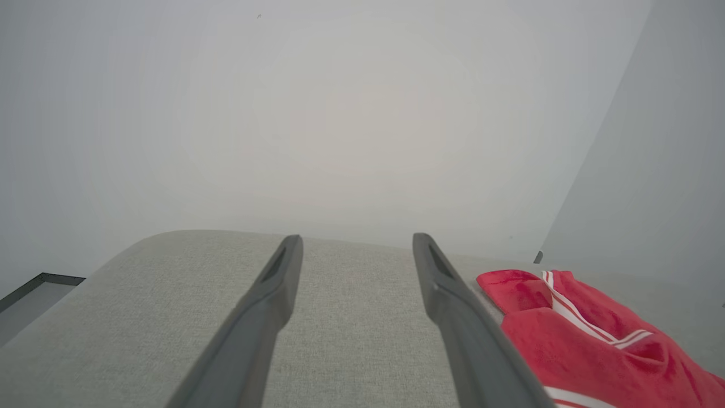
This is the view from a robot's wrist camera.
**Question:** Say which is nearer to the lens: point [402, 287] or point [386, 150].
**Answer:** point [402, 287]

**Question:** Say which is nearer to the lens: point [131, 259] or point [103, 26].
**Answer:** point [131, 259]

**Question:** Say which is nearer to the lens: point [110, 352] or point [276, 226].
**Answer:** point [110, 352]

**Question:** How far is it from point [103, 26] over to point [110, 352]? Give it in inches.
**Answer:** 20.5

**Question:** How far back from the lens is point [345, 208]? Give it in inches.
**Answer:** 25.0

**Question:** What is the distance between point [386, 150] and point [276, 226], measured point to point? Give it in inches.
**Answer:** 11.9

